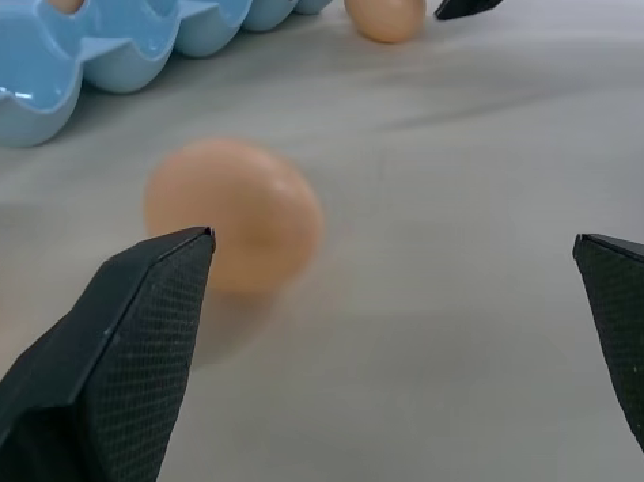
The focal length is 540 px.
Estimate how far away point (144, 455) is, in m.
0.07
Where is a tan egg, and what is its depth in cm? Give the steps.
Pixel: (386, 2)
Edges: (345, 1), (425, 1)
Apparent span = 425 - 345 = 80 px
True span ~ 4.0 cm
Distance = focal length * true span / apparent span = 540 * 4.0 / 80 = 27.0 cm
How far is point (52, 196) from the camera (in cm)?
16.0
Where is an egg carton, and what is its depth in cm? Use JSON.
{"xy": [18, 72], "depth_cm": 18.1}
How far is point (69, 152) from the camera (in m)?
0.18
